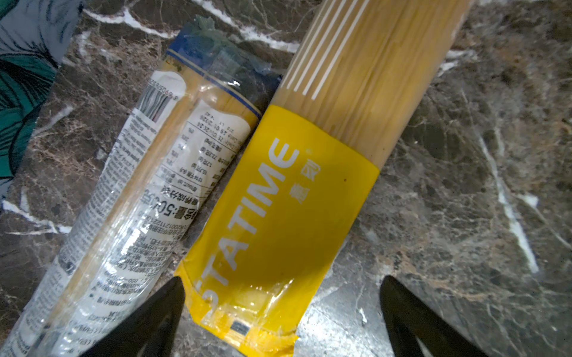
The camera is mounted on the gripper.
Along the gripper's pointing direction, would the white label located at 213,135 lie beyond a 0.075 m advance? Yes or no? Answer: no
Which way is the white label located at 213,135, left or right of the gripper jaws? Answer: left
Up or down, in the image from the gripper's camera, to point the fingers at the white label located at 213,135? Answer: up
